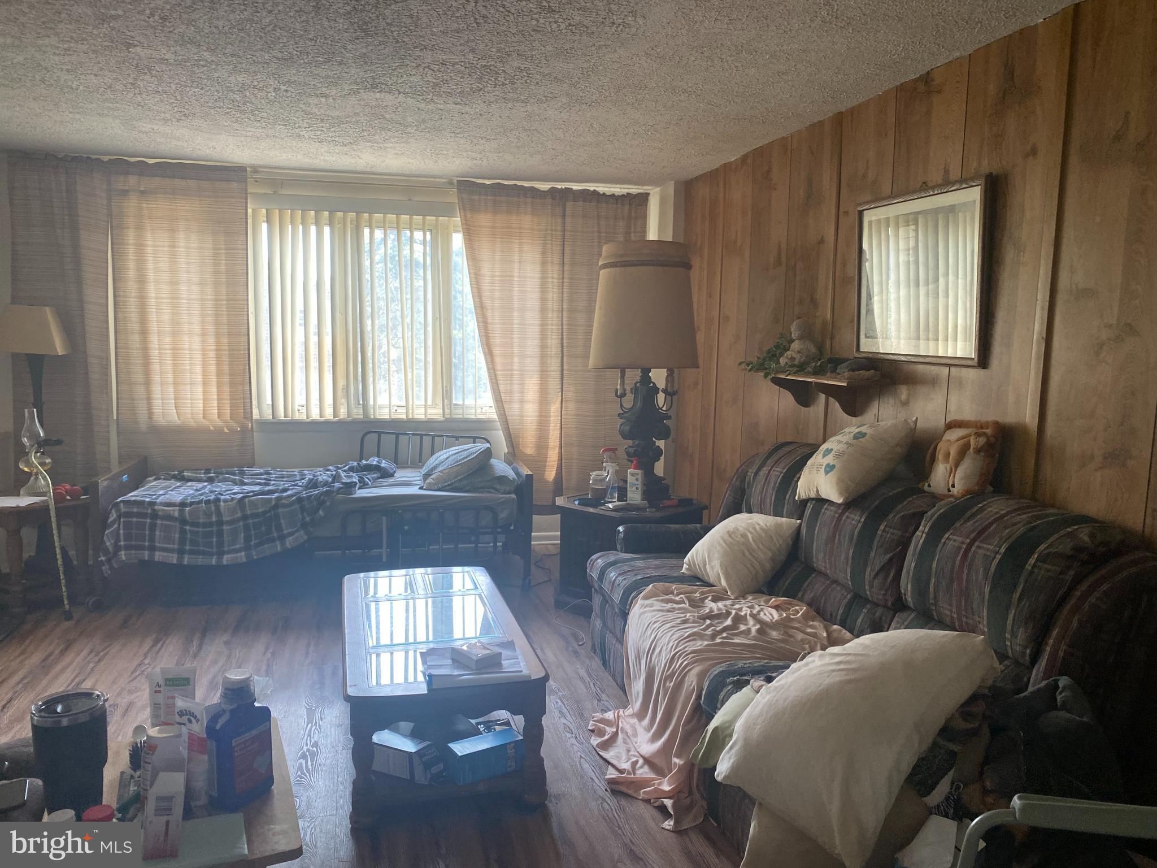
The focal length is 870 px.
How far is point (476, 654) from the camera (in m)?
2.64
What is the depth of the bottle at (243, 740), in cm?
118.9
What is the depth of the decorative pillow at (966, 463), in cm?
285.6
